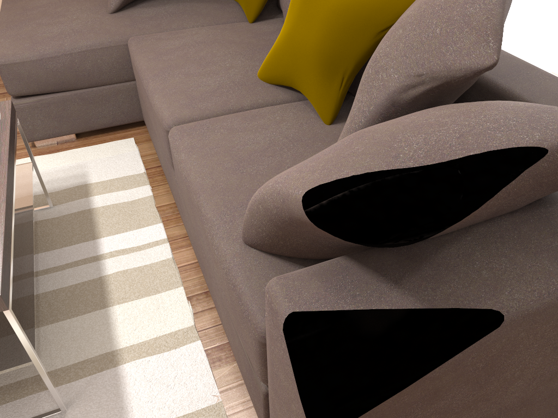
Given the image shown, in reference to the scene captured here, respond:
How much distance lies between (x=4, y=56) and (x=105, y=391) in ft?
5.80

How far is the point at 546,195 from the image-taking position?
3.41 feet

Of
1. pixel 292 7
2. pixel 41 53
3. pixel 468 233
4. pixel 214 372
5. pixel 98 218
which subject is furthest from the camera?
pixel 41 53

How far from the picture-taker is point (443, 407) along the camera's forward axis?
3.27 ft

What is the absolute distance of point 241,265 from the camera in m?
1.24

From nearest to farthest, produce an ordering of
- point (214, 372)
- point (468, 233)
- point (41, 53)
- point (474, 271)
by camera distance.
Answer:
point (474, 271) < point (468, 233) < point (214, 372) < point (41, 53)

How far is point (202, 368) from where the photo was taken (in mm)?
1625

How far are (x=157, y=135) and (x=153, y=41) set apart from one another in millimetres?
618

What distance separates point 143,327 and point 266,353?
78 cm

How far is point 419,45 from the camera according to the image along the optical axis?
48.1 inches

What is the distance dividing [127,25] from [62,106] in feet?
1.85

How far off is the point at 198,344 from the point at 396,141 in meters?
1.10

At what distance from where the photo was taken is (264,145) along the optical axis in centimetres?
165

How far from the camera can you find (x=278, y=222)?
1.06 m

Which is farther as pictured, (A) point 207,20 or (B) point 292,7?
(A) point 207,20

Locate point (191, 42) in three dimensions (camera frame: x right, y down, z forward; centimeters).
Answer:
(-43, -82, 238)

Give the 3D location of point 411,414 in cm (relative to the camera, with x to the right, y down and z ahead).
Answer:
(26, 40, 95)

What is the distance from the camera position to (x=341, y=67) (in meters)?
1.70

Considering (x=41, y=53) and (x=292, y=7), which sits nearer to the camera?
(x=292, y=7)

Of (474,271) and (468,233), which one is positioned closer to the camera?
(474,271)

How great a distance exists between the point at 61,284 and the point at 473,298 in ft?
5.26

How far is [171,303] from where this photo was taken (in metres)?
1.85

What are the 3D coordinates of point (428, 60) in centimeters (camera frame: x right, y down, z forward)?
(37, -37, 119)
